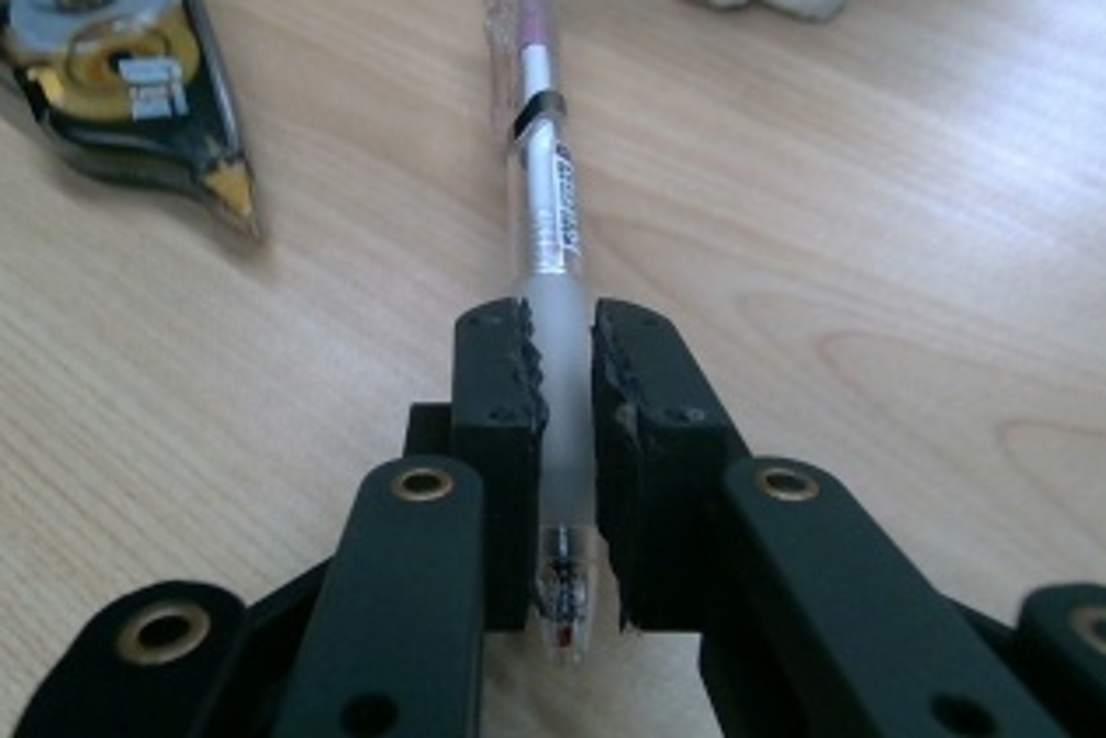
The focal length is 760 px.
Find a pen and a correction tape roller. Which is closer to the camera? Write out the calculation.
Pen: at (565, 603), depth ~ 8.6 cm
Correction tape roller: at (85, 19), depth ~ 16.0 cm
Depths: 8.6 < 16.0
Closer: pen
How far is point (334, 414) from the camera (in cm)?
12.4
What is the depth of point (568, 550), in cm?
8.8
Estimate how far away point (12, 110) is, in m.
0.166
